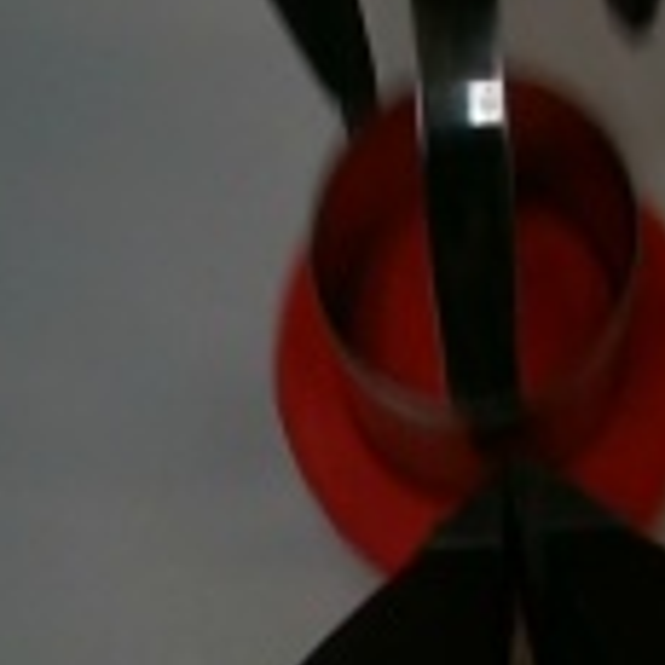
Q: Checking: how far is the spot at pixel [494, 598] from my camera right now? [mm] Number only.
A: 100
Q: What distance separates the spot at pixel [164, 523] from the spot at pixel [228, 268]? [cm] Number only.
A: 4.0
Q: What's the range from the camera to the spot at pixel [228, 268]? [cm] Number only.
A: 18.6
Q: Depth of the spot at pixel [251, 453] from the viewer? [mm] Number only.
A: 171
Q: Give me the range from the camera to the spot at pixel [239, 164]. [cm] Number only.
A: 19.5
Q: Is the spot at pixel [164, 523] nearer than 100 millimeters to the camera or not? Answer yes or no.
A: No
